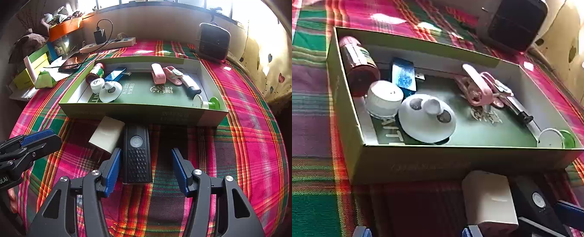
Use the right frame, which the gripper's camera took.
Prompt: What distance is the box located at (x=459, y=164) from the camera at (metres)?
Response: Estimated at 0.171 metres.

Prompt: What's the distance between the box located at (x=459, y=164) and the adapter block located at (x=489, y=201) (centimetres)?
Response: ~3.1 centimetres

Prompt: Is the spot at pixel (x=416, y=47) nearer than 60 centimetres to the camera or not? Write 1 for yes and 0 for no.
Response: 1

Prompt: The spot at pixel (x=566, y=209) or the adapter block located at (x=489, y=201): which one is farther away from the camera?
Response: The spot at pixel (x=566, y=209) is the farther one.

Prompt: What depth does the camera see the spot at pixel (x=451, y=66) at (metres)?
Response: 0.300 metres.

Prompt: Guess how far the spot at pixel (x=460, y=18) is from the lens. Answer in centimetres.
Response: 56.0 centimetres, roughly.

